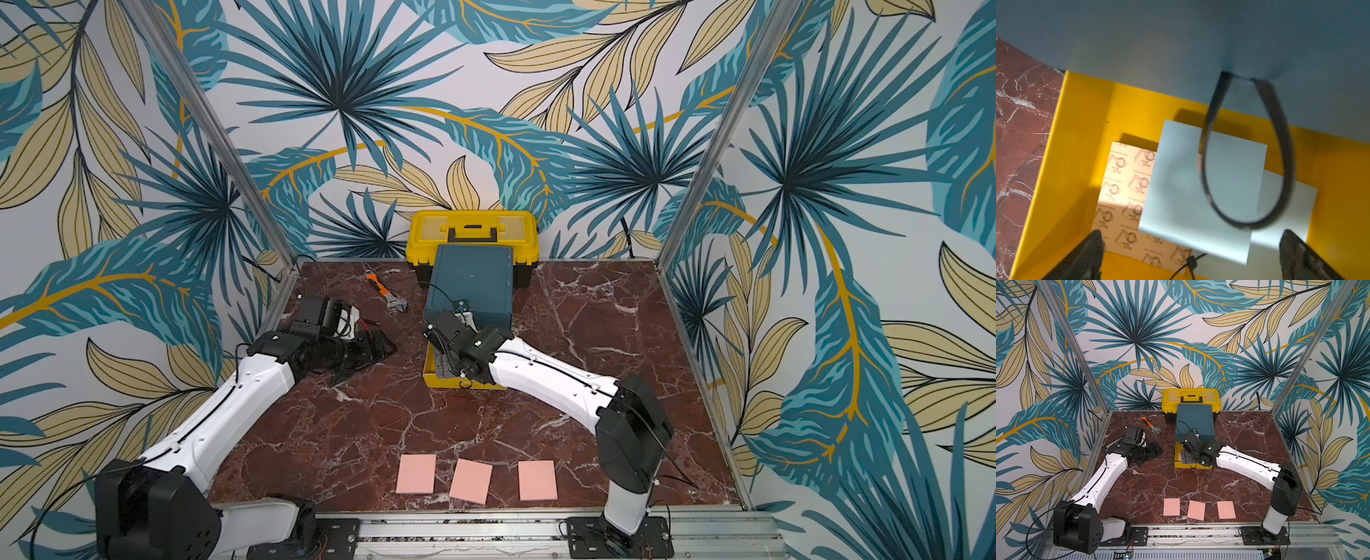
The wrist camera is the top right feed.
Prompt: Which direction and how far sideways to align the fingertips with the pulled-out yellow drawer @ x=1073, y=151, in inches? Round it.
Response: About 3 in left, I think.

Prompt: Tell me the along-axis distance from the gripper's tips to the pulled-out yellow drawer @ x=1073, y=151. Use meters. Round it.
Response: Roughly 0.05 m ahead of the tips.

